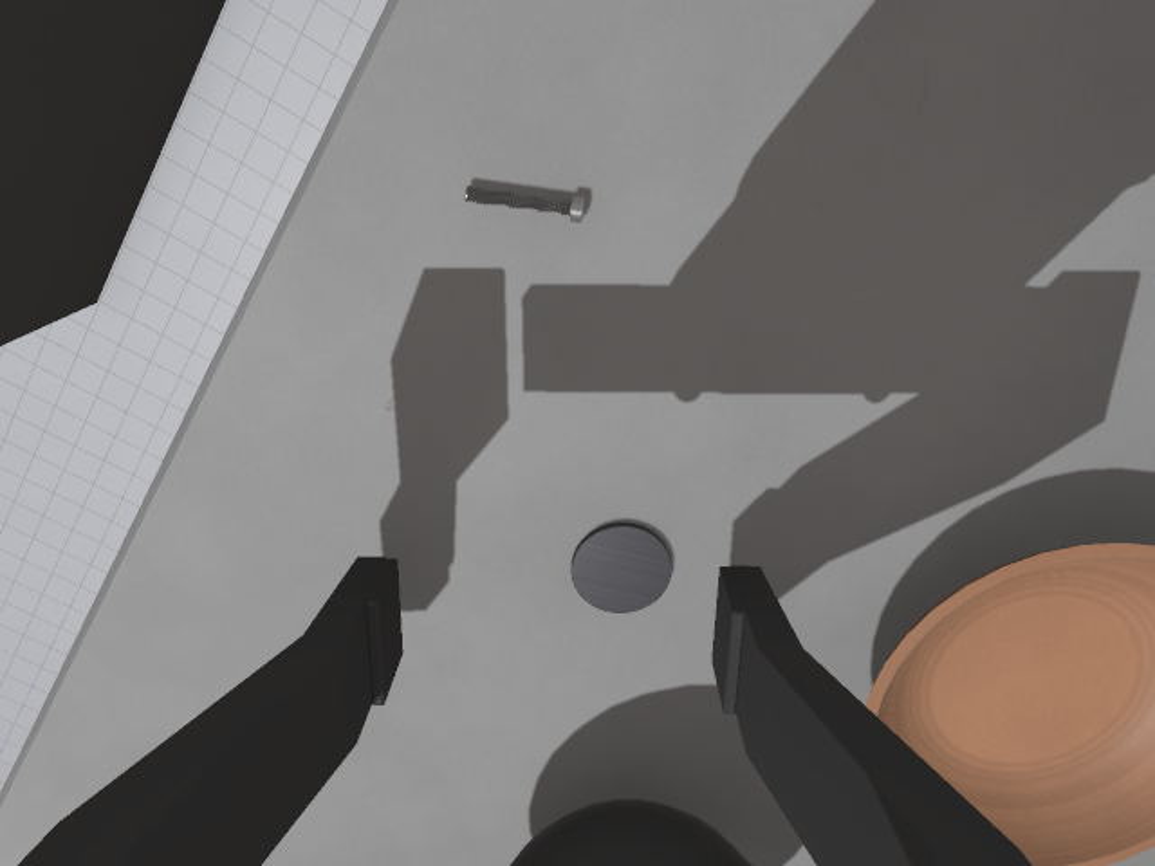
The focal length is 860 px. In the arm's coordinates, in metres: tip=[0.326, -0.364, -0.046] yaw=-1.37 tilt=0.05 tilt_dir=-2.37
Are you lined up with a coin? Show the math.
Coin: pixel (621, 567)
Going straight down, the gripper lands at: (558, 583)
Gap right in the image ≈ 0.013 m
Gap up in the image ≈ 0.005 m
Image right, in the arm's axes = (cos(yaw), sin(yaw)) = (cos(-1.37), sin(-1.37)) = (0.199, -0.980)
Image up, in the arm's axes = (-sin(yaw), cos(yaw)) = (0.980, 0.199)
Move = gap right × image right + gap up × image up = 0.013 × (0.199, -0.980) + 0.005 × (0.980, 0.199) = (0.007, -0.012) m
Target = tip + move = (0.326, -0.364) + (0.007, -0.012) = (0.333, -0.376) m
Distance to move = √(0.007² + (-0.012)²) = 0.014 m
Lined up (within 0.02 m)? 0.014 < 0.02, so yes
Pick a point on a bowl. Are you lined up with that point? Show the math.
Bowl: pixel (1040, 700)
Going straight down, the gripper lands at: (558, 583)
Gap right in the image ≈ 0.110 m
Gap up in the image ≈ -0.027 m
Image right, in the arm's axes = (cos(yaw), sin(yaw)) = (cos(-1.37), sin(-1.37)) = (0.199, -0.980)
Image up, in the arm's axes = (-sin(yaw), cos(yaw)) = (0.980, 0.199)
Move = gap right × image right + gap up × image up = 0.110 × (0.199, -0.980) + (-0.027) × (0.980, 0.199) = (-0.005, -0.113) m
Target = tip + move = (0.326, -0.364) + (-0.005, -0.113) = (0.321, -0.477) m
Distance to move = √((-0.005)² + (-0.113)²) = 0.113 m
Lined up (within 0.02 m)? 0.113 ≥ 0.02, so no
